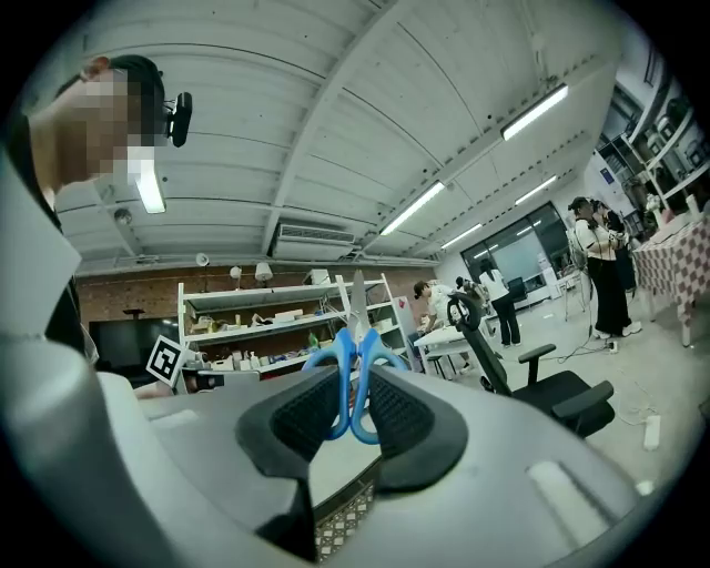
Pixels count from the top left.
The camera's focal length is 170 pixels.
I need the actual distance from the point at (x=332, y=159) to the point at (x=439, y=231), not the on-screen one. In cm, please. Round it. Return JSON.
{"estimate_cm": 335}
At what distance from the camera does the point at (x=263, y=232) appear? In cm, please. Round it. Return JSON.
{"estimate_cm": 225}
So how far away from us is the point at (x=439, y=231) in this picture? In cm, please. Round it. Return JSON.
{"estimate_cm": 389}
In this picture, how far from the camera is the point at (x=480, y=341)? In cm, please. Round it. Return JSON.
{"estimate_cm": 48}
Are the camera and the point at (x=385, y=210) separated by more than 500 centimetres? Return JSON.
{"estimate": false}
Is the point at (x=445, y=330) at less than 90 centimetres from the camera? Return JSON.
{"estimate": false}
